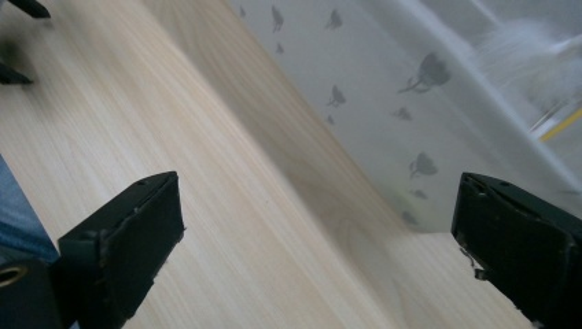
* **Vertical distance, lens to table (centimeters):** 32.6
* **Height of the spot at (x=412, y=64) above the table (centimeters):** 17.3
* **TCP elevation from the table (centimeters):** 21.6
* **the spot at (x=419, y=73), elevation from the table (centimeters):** 17.2
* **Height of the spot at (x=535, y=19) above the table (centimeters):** 3.3
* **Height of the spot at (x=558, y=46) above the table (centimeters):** 3.0
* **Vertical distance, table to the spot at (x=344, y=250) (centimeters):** 0.0
